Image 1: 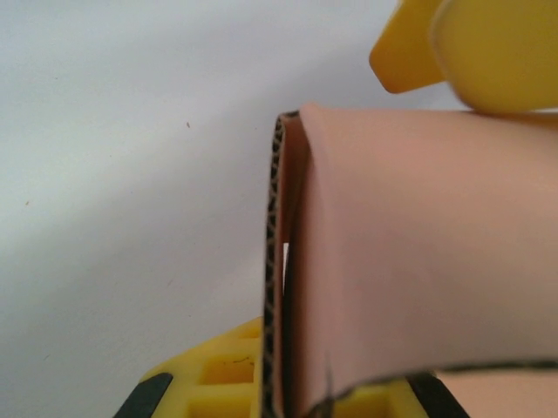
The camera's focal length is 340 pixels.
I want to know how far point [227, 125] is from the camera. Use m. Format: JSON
{"answer_m": 0.21}
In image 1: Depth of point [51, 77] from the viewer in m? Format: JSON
{"answer_m": 0.23}
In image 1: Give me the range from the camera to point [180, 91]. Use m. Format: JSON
{"answer_m": 0.23}
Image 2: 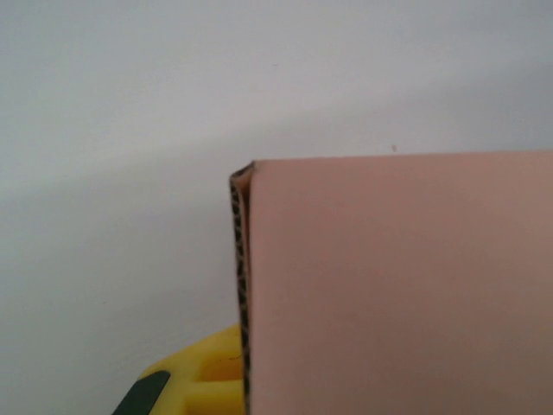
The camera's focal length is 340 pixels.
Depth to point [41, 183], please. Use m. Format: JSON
{"answer_m": 0.18}
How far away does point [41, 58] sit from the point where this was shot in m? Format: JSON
{"answer_m": 0.24}
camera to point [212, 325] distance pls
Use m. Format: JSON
{"answer_m": 0.14}
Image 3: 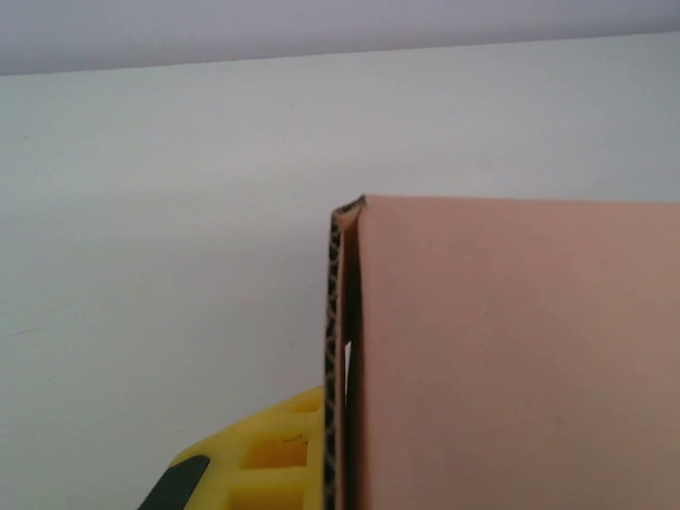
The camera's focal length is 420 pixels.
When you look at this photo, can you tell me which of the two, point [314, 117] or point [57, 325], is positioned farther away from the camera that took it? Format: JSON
{"answer": "point [314, 117]"}
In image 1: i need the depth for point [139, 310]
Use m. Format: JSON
{"answer_m": 0.13}
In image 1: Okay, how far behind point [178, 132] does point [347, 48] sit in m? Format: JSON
{"answer_m": 0.11}
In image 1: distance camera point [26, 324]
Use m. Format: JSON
{"answer_m": 0.12}
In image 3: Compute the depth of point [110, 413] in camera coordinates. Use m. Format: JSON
{"answer_m": 0.21}
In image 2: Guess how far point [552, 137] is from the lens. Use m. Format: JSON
{"answer_m": 0.20}
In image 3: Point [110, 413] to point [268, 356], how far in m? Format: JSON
{"answer_m": 0.08}
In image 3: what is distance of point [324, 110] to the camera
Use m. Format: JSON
{"answer_m": 0.38}
